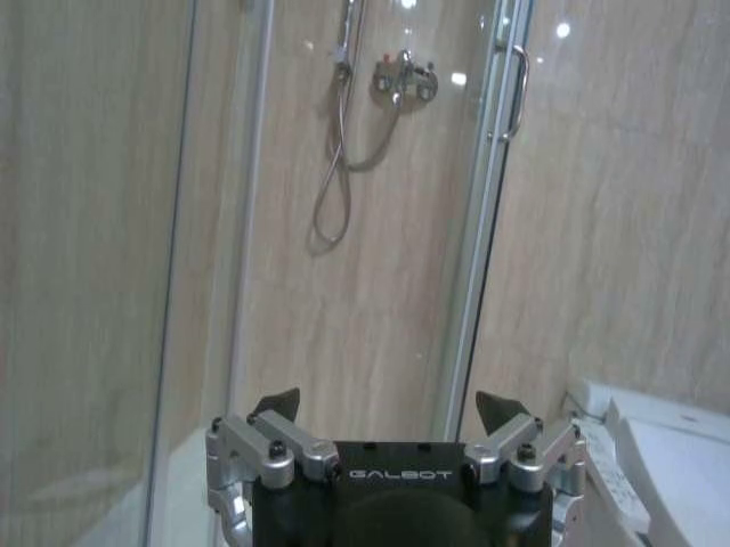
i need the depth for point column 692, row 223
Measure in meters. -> 1.131
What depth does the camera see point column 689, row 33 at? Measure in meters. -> 1.100
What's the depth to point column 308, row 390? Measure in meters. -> 1.243
